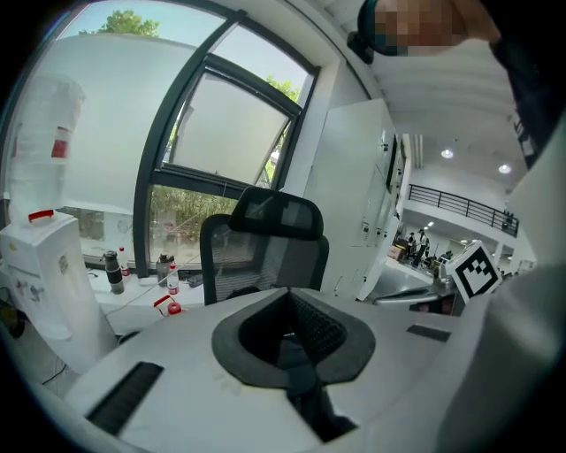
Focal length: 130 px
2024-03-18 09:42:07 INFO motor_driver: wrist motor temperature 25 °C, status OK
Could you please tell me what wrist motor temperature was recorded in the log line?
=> 25 °C
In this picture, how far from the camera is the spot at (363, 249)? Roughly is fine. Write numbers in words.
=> Eight hundred five millimetres.
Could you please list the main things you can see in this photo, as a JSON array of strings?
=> ["office chair", "water dispenser", "window", "bottles", "black and white square marker", "white cabinet", "balcony railing", "ceiling lights", "person"]
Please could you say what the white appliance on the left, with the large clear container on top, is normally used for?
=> Dispensing drinking water
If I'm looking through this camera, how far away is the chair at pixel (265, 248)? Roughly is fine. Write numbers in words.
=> Four hundred eighty-six millimetres.
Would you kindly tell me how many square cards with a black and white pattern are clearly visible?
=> One
